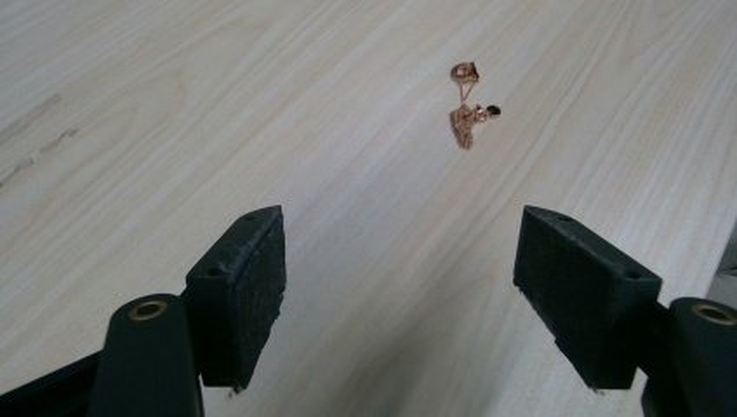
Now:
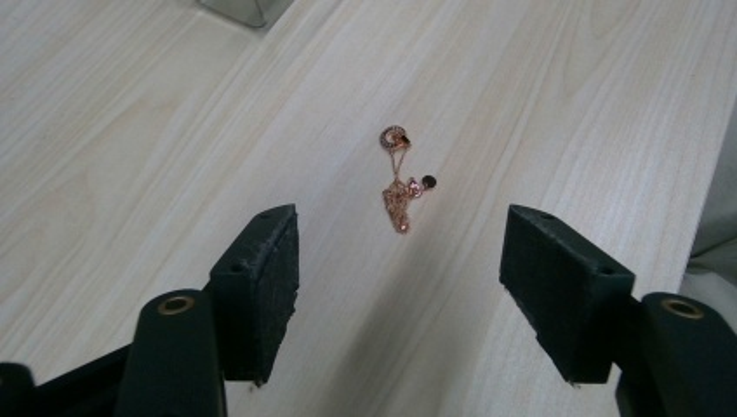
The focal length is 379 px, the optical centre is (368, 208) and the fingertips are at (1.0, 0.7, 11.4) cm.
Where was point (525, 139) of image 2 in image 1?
[587, 88]
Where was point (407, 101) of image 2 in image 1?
[479, 46]
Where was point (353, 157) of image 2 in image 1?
[425, 83]
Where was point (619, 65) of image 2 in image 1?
[680, 39]
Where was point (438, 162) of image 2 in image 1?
[504, 96]
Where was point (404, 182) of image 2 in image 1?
[471, 108]
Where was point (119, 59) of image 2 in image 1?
out of view
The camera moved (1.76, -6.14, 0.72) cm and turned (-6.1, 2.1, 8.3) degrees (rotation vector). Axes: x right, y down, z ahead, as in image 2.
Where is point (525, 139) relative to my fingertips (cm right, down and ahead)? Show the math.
Match in image 1: (587, 88)
Lens distortion: small
Without the rotation = (587, 88) rotated by (6.1, -2.1, -8.3) degrees = (555, 14)
Shift in y = 14 - 139 = -125 px
Pixels from centre = 14 - 208 = -194 px
Depth = (focal length · move down - pixels from centre · move ahead) / shift = (379 · (-6.14) - (-194) · 0.72) / (-125) = (-2327.06 - (-139.68)) / (-125) = -2187.38 / (-125) = 17.5 cm
Right of the camera = (x - centre x) · depth / focal length = (525 - 368) · 17.5 / 379 = 7.2 cm
Down from the camera = (y - centre y) · depth / focal length = (139 - 208) · 17.5 / 379 = -3.2 cm
Offset = (right, down, depth) - fingertips = (7.2, -3.2, 17.5) - (1.0, 0.7, 11.4) = (6.2, -3.9, 6.1) cm
Between the fingers? no
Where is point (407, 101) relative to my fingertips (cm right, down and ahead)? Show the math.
Match in image 1: (479, 46)
Lens distortion: small
Without the rotation = (479, 46) rotated by (6.1, -2.1, -8.3) degrees = (441, -17)
Shift in y = -17 - 101 = -118 px
Pixels from centre = -17 - 208 = -225 px
Depth = (focal length · move down - pixels from centre · move ahead) / shift = (379 · (-6.14) - (-225) · 0.72) / (-118) = (-2327.06 - (-162)) / (-118) = -2165.06 / (-118) = 18.3 cm
Right of the camera = (x - centre x) · depth / focal length = (407 - 368) · 18.3 / 379 = 1.9 cm
Down from the camera = (y - centre y) · depth / focal length = (101 - 208) · 18.3 / 379 = -5.2 cm
Offset = (right, down, depth) - fingertips = (1.9, -5.2, 18.3) - (1.0, 0.7, 11.4) = (0.9, -5.9, 6.9) cm
Between the fingers? no
